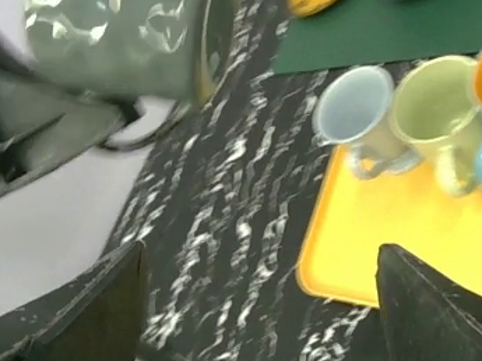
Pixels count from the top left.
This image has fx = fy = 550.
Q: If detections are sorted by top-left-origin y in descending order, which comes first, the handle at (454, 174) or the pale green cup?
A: the handle
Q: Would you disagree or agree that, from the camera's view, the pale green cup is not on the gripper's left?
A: agree
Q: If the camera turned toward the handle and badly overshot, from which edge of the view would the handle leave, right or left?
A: left
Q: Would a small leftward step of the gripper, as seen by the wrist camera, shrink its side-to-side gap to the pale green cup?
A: no
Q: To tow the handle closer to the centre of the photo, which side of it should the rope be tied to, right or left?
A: left
